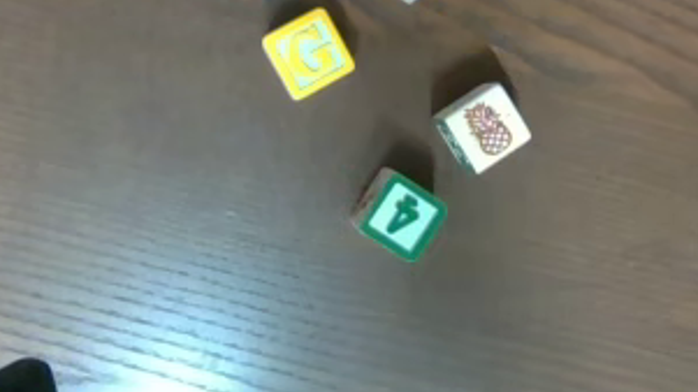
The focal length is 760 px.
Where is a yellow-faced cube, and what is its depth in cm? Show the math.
Position in the image: (309, 56)
Opposite edges: (275, 70), (342, 37)
Size in pixels = sqrt((342 - 275)^2 + (70 - 37)^2) = 75 px
Actual size: about 3.1 cm
Depth = focal length * actual size / size in pixels = 760 * 3.1 / 75 = 31.4 cm
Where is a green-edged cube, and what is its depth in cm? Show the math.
Position in the image: (397, 214)
Opposite edges: (366, 193), (432, 237)
Size in pixels = sqrt((432 - 366)^2 + (237 - 193)^2) = 79 px
Actual size: about 3.4 cm
Depth = focal length * actual size / size in pixels = 760 * 3.4 / 79 = 32.7 cm
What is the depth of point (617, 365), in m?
0.381
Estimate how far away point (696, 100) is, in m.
0.384
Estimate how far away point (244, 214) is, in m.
0.344
